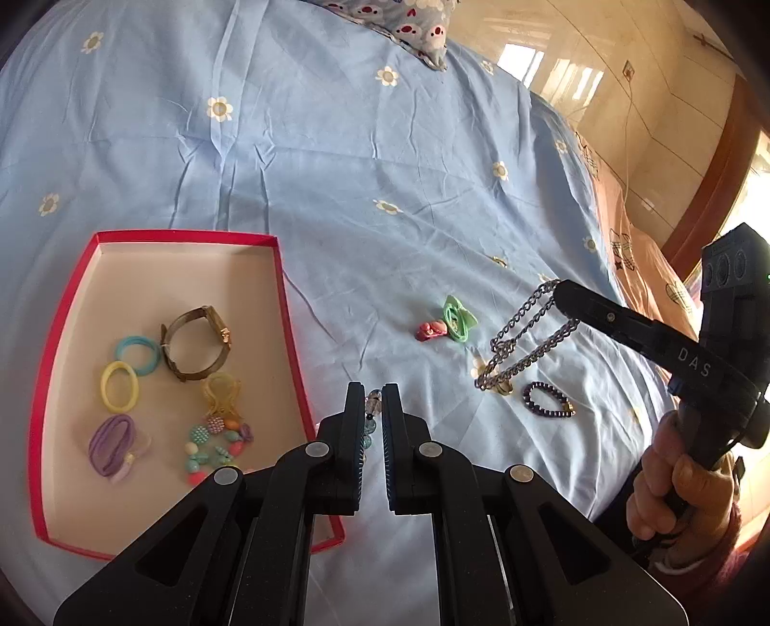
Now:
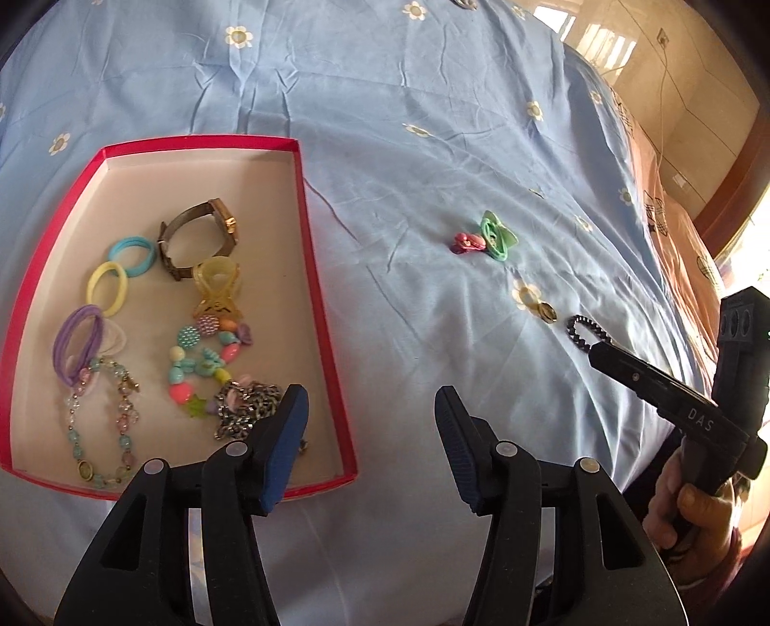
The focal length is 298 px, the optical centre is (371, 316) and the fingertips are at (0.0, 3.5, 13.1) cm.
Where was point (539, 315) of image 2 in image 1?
[495, 389]
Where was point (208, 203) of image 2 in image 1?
[202, 309]
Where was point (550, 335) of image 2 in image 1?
[505, 407]
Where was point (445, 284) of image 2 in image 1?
[410, 375]
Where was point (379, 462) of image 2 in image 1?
[360, 529]
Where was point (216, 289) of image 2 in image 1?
[221, 398]
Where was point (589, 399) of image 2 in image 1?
[541, 460]
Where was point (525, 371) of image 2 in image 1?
[479, 446]
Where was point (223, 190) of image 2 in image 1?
[211, 286]
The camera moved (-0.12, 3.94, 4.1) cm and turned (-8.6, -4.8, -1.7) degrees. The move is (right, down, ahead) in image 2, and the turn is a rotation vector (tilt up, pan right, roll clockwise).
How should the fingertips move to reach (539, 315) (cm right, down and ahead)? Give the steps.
Match in image 1: (495, 389)
Lens distortion: too large to triangulate
Depth ~ 24.4 cm
Right of the camera ~ 15.5 cm
Down from the camera ~ -0.1 cm
From the fingertips = (right, down, depth) - fingertips = (15.5, -0.1, 24.4) - (0.0, 3.5, 13.1) = (15.5, -3.6, 11.3) cm
Would the fingertips close on that exact spot? no
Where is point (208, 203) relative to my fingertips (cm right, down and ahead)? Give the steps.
Match in image 1: (202, 309)
Lens distortion: too large to triangulate
Depth ~ 18.0 cm
Right of the camera ~ -11.7 cm
Down from the camera ~ -8.2 cm
From the fingertips = (right, down, depth) - fingertips = (-11.7, -8.2, 18.0) - (0.0, 3.5, 13.1) = (-11.7, -11.7, 4.9) cm
Would the fingertips close on that exact spot? no
